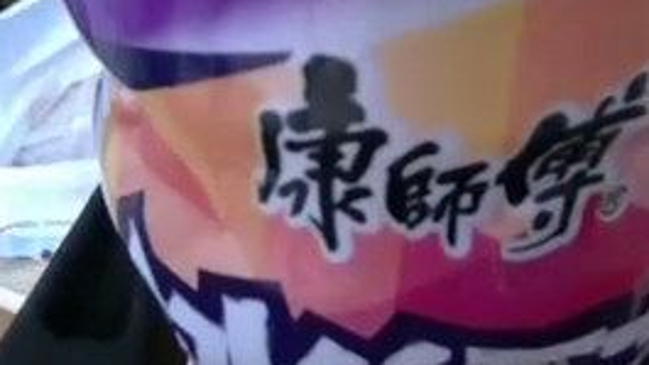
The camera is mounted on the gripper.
<question>Distance of the bottle at pixel 473,77 from the lens? I need it in inches. No need to be exact.</question>
<answer>The distance between the lens and the bottle at pixel 473,77 is 2in.</answer>
<question>What's the z-distance of the spot at 569,40 from the camera? I need it in inches. No need to be exact.</question>
<answer>The camera's distance to the spot at 569,40 comes out to 2in.</answer>
<question>Distance from the spot at 72,150 to the spot at 525,285? I need it in inches. No need to be exact.</question>
<answer>In the real scene, the spot at 525,285 and the spot at 72,150 are separated by 21in, point to point.</answer>
<question>Quick one: depth of the spot at 72,150? I need it in inches. No need to be exact.</question>
<answer>The spot at 72,150 appears at a camera distance of 22in.</answer>
